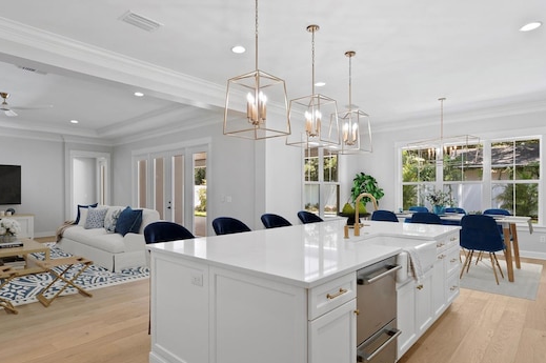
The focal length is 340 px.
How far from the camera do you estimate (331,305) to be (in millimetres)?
1570

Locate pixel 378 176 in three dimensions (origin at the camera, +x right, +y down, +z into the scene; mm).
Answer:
(2405, -115, 7698)

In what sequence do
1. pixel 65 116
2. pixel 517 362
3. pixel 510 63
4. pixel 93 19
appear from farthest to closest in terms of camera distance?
pixel 65 116 > pixel 510 63 > pixel 93 19 > pixel 517 362

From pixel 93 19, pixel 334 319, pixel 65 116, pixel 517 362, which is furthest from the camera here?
pixel 65 116

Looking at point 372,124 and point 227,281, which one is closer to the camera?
point 227,281

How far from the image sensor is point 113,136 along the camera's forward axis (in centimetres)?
884

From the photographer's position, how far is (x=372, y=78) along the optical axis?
4.60 meters

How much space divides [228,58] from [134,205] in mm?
5875

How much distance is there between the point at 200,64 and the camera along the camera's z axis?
162 inches

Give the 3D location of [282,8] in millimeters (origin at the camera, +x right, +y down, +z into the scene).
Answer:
(79, -1425, 2828)

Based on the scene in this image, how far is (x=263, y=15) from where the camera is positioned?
293 centimetres

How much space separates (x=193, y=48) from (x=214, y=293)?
2.76m

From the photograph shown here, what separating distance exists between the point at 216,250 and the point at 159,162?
6.36 meters

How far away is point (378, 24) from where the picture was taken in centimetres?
311

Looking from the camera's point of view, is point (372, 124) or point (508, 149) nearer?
point (508, 149)

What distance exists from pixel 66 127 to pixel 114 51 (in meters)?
5.76

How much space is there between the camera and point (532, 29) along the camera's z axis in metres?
3.24

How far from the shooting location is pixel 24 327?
2.98 meters

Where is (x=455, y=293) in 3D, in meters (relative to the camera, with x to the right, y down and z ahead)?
(1.84, 1.13, 3.37)

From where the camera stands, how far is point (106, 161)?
967 centimetres

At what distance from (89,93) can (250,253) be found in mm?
4768

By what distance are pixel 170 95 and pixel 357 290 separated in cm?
365

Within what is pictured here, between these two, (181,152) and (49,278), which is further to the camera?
(181,152)
